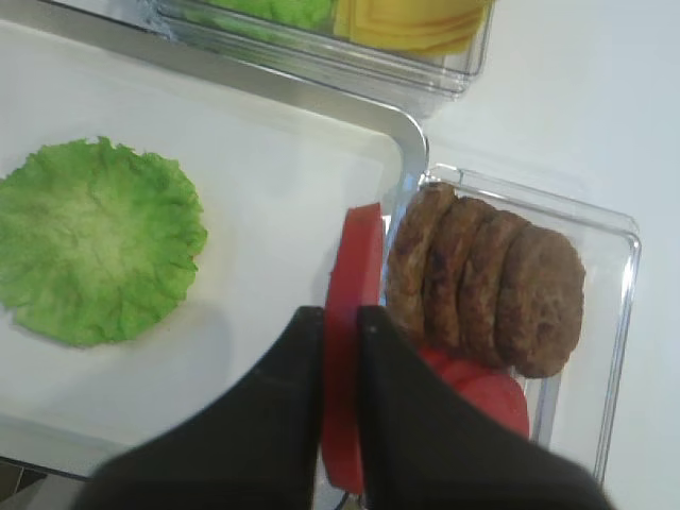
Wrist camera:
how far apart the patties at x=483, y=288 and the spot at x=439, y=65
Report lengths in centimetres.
Taking depth into account, the patties at x=483, y=288 and the spot at x=439, y=65 are 13.1 centimetres apart.
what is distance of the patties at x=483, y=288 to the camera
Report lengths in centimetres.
The scene depth at the patties at x=483, y=288 is 27.8 centimetres.
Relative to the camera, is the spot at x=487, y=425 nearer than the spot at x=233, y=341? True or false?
True
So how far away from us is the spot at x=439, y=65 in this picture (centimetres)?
Along the camera's viewing axis, the spot at x=439, y=65 is 30.2 centimetres out.
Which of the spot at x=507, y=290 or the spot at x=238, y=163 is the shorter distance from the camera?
Of the spot at x=507, y=290 and the spot at x=238, y=163, the lower depth value goes to the spot at x=507, y=290.
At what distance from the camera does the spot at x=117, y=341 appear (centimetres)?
From the viewpoint of this photo, the spot at x=117, y=341 is 31.3 centimetres away.
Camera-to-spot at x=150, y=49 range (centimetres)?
The estimated depth of the spot at x=150, y=49 from the camera is 32.7 centimetres.
